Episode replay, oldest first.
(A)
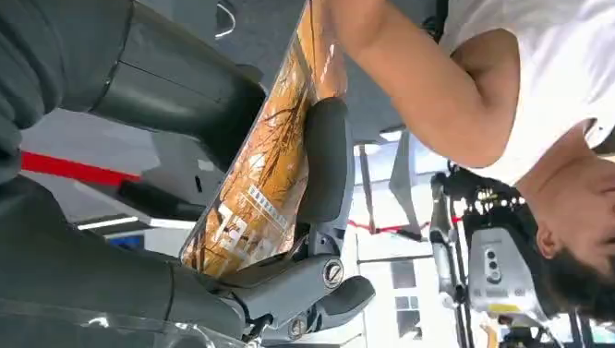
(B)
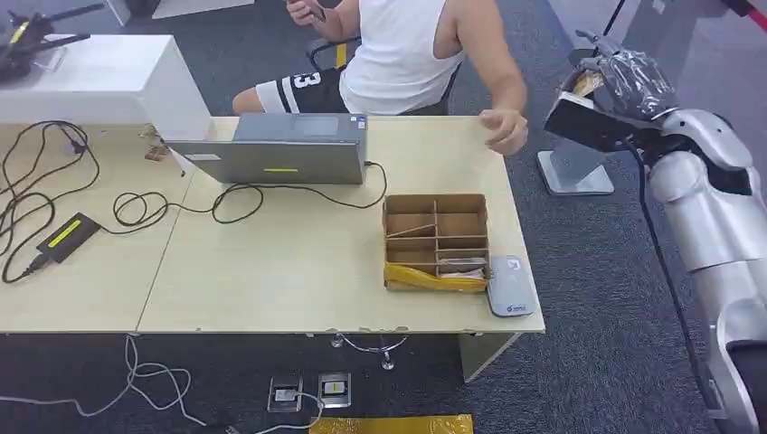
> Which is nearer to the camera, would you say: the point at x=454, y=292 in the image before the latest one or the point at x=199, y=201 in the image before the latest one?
the point at x=199, y=201 in the image before the latest one
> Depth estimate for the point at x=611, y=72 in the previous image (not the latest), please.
About 0.67 metres.
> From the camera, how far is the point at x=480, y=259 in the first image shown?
The camera is 1.65 metres from the point at x=480, y=259 in the first image shown.
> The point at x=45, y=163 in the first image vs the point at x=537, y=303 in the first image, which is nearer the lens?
The point at x=45, y=163 in the first image, it seems.
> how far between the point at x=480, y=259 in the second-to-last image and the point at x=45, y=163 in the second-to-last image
roughly 1.59 metres
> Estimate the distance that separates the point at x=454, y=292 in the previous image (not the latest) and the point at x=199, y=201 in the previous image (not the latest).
They're about 1.30 metres apart.
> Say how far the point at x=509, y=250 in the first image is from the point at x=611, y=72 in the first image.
I get 1.06 metres.
